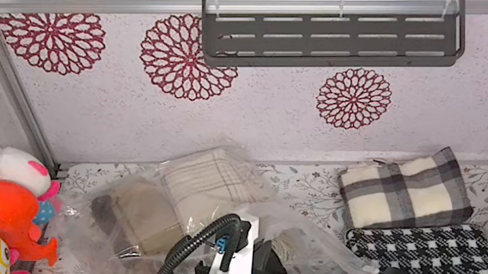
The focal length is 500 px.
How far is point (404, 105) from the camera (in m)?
1.160
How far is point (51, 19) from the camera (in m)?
0.985
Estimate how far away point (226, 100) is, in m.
1.138
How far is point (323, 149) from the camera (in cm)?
125.9
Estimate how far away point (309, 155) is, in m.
1.269
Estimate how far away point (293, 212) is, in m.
1.155
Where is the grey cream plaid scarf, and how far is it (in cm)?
(430, 188), 110.1 cm
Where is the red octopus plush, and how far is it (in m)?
(9, 212), 0.896 m
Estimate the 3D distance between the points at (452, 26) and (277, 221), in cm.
52.6
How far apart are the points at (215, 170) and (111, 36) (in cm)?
34.7
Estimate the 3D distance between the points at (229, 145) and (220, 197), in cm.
19.9
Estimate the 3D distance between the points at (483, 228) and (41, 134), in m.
1.012
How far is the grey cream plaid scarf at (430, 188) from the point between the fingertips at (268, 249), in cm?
55.7
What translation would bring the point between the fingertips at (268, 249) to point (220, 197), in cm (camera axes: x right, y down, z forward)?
-10.3, -8.2, 40.1
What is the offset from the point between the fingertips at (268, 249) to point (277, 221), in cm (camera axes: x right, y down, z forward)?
2.0, -3.0, 44.7
